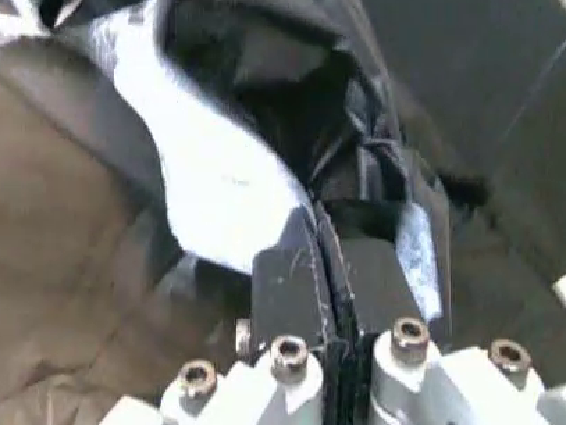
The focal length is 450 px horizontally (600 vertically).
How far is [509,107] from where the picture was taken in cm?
27.0

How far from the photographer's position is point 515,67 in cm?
25.9

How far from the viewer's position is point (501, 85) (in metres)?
0.263

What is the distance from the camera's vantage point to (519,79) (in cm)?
26.2

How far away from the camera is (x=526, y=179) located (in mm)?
290

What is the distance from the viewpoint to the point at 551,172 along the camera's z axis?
290 mm
